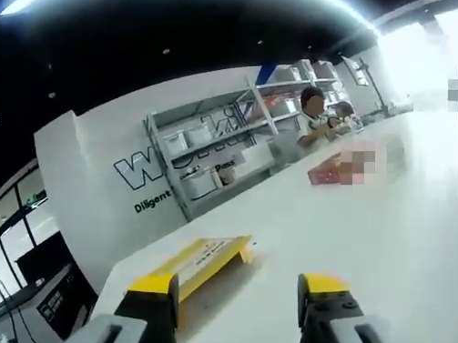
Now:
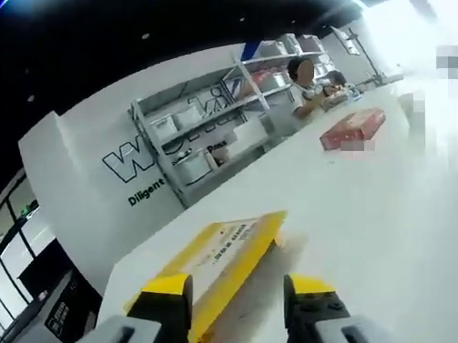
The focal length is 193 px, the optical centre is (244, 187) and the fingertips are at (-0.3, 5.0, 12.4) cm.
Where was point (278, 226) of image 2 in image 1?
[243, 245]
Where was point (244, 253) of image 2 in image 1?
[213, 264]
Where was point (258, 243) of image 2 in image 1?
[224, 257]
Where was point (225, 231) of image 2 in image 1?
[209, 245]
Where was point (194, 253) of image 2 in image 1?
[182, 260]
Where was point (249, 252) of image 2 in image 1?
[216, 264]
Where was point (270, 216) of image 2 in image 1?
[241, 238]
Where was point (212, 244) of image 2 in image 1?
[198, 253]
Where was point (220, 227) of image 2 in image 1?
[206, 242]
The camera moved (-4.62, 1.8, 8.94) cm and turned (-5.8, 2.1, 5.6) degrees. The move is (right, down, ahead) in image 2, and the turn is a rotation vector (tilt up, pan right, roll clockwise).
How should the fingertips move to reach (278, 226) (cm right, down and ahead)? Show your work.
Match in image 1: (243, 245)
Lens distortion: small
Without the rotation = (243, 245) rotated by (5.8, -2.1, -5.6) degrees = (241, 224)
Shift in x = 241 - 278 = -37 px
Pixels from centre = 241 - 244 = -3 px
Depth = (focal length · move right - pixels from centre · move ahead) / shift = (193 · (-4.62) - (-3) · 8.94) / (-37) = (-891.66 - (-26.82)) / (-37) = -864.84 / (-37) = 23.4 cm
Right of the camera ≈ 4.1 cm
Down from the camera ≈ 4.9 cm
From the fingertips = (right, down, depth) - fingertips = (4.1, 4.9, 23.4) - (-0.3, 5.0, 12.4) = (4.4, -0.1, 11.0) cm
If I closed now, would that point be between the fingertips? no
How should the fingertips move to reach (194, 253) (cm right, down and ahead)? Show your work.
Match in image 1: (182, 260)
Lens distortion: small
Without the rotation = (182, 260) rotated by (5.8, -2.1, -5.6) degrees = (183, 245)
Shift in x = 183 - 194 = -11 px
Pixels from centre = 183 - 244 = -61 px
Depth = (focal length · move right - pixels from centre · move ahead) / shift = (193 · (-4.62) - (-61) · 8.94) / (-11) = (-891.66 - (-545.34)) / (-11) = -346.32 / (-11) = 31.5 cm
Right of the camera ≈ -8.8 cm
Down from the camera ≈ 11.5 cm
From the fingertips = (right, down, depth) - fingertips = (-8.8, 11.5, 31.5) - (-0.3, 5.0, 12.4) = (-8.5, 6.5, 19.1) cm
If I closed now, would that point be between the fingertips? no
